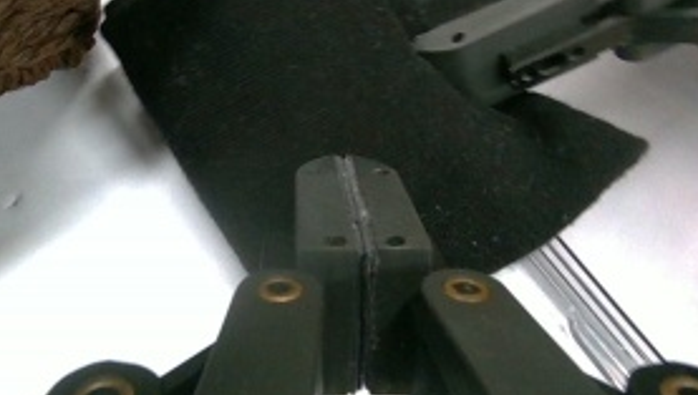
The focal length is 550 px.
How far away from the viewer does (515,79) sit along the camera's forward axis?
4.93 inches

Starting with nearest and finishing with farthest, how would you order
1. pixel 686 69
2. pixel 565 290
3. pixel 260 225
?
pixel 260 225 → pixel 565 290 → pixel 686 69

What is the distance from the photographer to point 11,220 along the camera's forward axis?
105 millimetres

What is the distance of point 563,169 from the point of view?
11.5 centimetres

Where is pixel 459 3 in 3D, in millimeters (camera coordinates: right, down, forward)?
(27, -48, 135)

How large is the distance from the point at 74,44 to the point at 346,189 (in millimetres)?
71

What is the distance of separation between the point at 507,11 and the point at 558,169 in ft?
0.118

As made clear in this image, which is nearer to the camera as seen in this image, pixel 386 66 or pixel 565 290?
pixel 386 66

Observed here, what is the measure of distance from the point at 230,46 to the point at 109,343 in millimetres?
66

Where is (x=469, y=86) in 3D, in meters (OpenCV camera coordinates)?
(0.027, -0.025, 0.124)

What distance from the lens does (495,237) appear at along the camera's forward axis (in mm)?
104

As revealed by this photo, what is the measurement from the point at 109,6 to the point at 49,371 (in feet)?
0.252

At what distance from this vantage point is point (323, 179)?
88 mm

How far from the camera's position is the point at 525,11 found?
0.119m

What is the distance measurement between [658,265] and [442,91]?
0.094 m

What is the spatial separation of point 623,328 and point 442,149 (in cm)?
8.2

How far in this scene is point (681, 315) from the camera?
16.5 cm

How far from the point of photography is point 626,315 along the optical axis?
0.156m

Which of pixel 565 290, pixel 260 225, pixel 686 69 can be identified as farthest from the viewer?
pixel 686 69

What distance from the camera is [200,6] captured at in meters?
0.111

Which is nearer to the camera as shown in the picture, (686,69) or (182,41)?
(182,41)

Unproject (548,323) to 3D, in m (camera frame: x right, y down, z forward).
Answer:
(0.050, 0.032, 0.146)

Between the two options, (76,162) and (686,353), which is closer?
(76,162)
